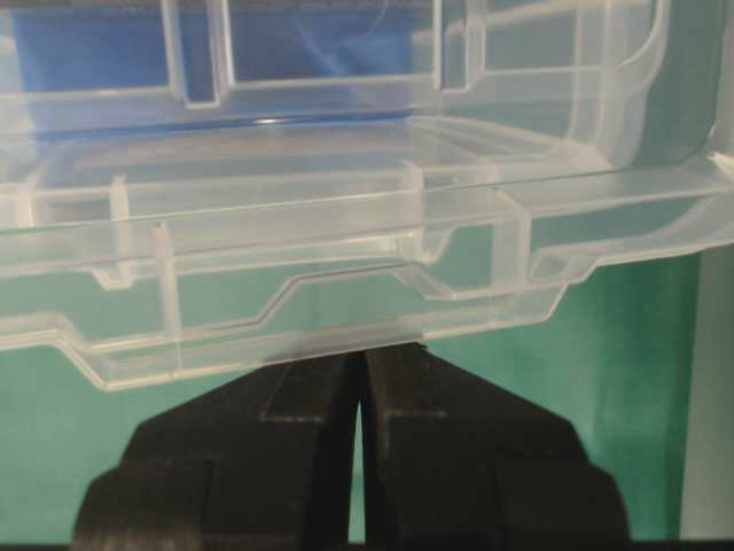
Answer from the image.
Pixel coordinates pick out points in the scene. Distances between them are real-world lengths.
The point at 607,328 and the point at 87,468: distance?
265 mm or so.
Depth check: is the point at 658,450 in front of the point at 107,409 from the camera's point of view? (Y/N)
N
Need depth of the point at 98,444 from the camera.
The point at 98,444 sits about 348 mm away.
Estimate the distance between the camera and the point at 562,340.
Somewhere near 383 mm.
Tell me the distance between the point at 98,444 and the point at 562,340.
About 233 mm, straight-line.
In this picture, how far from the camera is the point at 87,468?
About 350 mm.
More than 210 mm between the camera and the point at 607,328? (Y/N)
Y
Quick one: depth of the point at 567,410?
Depth: 395 mm.
